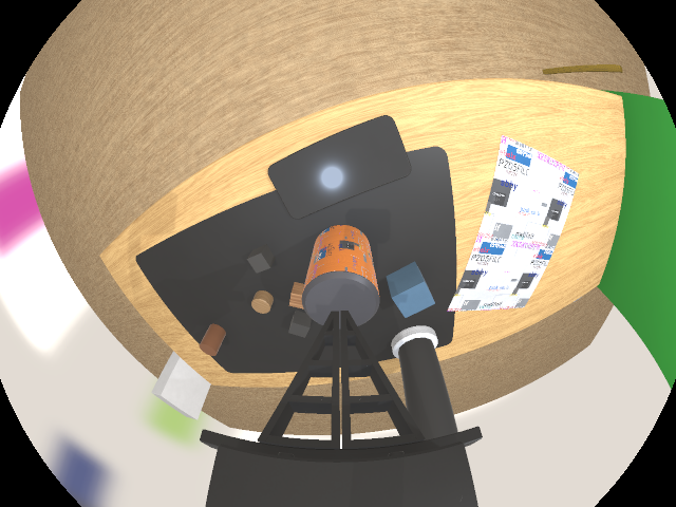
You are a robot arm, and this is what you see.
Please give distance of the cylinder @ x=262, y=301 from the phone @ x=340, y=167.

223 millimetres.

Can you estimate how far the block @ x=297, y=295 is from point x=446, y=108?

312 millimetres.

Give the 3D distance separating point x=358, y=39 and point x=562, y=266.

1238 millimetres.

Has the can @ x=341, y=276 got more than 370 millimetres of space between it and the camera?

No.

How far does the camera sit from the cylinder @ x=262, y=301?

323 millimetres.

Is the camera closer to the phone @ x=340, y=167 than to the block @ x=297, y=295?

Yes.

What's the distance from my viewpoint to the cube @ x=410, y=289?

272 millimetres.

